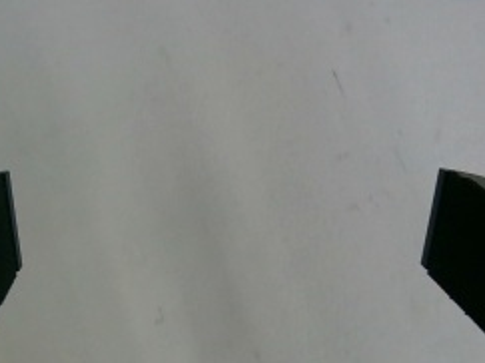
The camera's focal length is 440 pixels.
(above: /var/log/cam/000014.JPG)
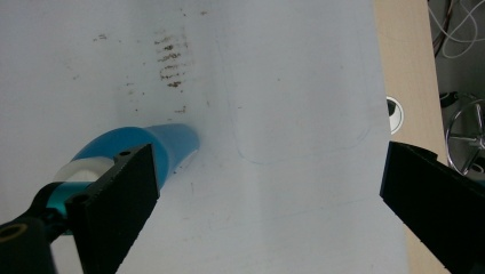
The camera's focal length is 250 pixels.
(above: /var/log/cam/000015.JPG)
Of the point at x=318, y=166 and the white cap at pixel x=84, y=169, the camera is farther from the point at x=318, y=166.
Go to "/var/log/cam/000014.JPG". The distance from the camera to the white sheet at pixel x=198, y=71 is 233mm.
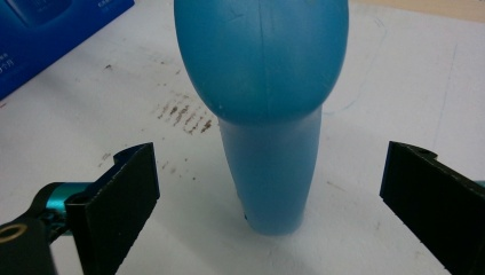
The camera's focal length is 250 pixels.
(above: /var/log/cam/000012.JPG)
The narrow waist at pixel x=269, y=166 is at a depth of 100mm.
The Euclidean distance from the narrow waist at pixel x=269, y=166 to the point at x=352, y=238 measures 119mm.
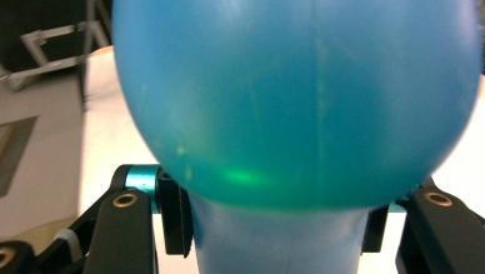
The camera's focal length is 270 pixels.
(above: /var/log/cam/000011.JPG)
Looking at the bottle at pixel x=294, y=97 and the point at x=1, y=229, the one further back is the point at x=1, y=229.
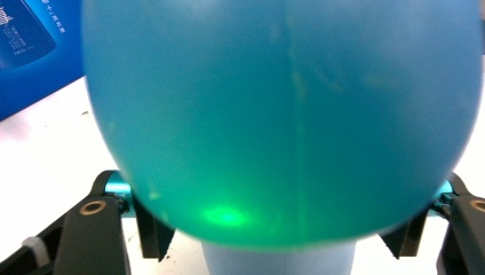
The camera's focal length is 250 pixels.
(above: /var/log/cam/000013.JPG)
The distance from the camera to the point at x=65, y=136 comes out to 263mm.
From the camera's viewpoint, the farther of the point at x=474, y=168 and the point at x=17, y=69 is the point at x=17, y=69.
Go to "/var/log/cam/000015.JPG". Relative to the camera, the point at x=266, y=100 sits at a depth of 313mm.
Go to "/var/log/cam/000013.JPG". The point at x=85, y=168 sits 226mm from the camera.
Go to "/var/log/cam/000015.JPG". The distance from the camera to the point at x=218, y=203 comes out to 315mm.
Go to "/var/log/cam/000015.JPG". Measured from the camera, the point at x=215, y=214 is 315mm away.
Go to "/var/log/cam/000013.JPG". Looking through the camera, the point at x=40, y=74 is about 314mm away.
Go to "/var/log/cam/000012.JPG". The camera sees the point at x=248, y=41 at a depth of 61mm.
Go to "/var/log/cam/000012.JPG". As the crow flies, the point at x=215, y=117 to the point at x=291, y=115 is 193mm.
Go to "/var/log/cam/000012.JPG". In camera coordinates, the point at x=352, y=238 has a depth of 176mm.
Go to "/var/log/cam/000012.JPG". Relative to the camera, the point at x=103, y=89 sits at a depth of 301mm.
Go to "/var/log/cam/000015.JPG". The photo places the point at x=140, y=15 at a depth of 301mm.
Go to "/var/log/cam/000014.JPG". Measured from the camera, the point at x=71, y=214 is 220mm away.
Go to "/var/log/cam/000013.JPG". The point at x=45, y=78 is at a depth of 322mm.
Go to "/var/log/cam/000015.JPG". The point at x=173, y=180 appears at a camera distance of 311mm.
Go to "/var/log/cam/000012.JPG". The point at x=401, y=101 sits 237mm from the camera.
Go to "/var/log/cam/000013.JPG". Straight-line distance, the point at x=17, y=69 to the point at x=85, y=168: 178mm.
